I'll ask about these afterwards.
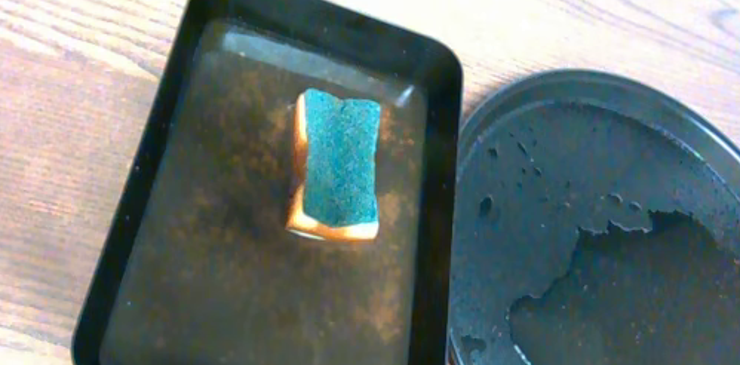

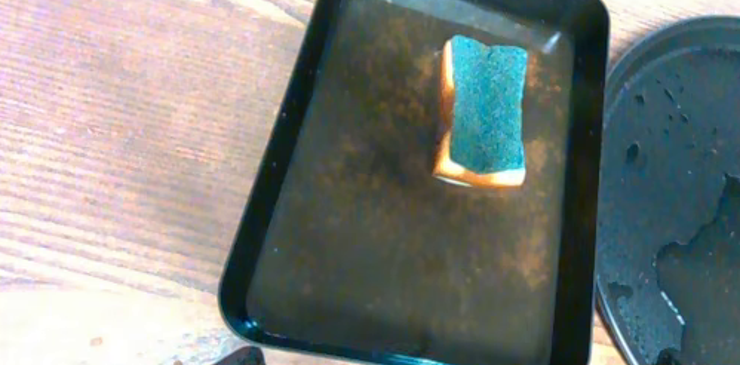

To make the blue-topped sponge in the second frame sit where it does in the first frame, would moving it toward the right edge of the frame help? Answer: no
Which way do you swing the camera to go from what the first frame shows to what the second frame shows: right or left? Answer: left
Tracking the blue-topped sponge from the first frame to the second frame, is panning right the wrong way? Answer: no
